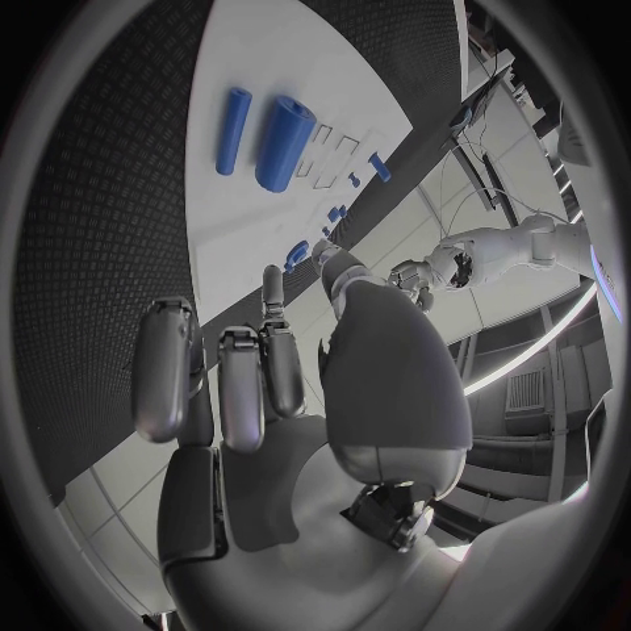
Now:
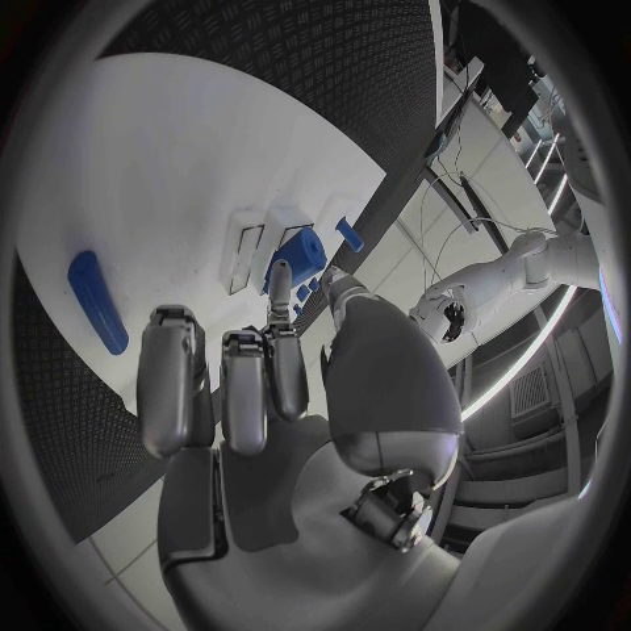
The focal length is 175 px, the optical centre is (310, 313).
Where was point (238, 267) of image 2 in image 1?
[308, 152]
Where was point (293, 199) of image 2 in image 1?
[347, 120]
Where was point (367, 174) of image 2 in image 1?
[397, 121]
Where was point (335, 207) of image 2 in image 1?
[372, 140]
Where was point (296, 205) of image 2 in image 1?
[348, 126]
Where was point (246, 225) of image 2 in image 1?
[323, 121]
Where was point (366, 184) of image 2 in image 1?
[396, 130]
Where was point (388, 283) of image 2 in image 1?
[404, 246]
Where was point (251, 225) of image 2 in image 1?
[325, 123]
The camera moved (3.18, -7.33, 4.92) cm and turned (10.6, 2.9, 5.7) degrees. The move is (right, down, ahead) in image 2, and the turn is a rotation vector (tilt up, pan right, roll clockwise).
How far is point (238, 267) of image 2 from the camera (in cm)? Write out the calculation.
Same point in image 1: (308, 152)
Lens distortion: too large to triangulate
Depth ≈ 12.3 cm
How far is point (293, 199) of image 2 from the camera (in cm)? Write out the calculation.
Same point in image 1: (347, 120)
Lens distortion: too large to triangulate
Depth ≈ 13.5 cm
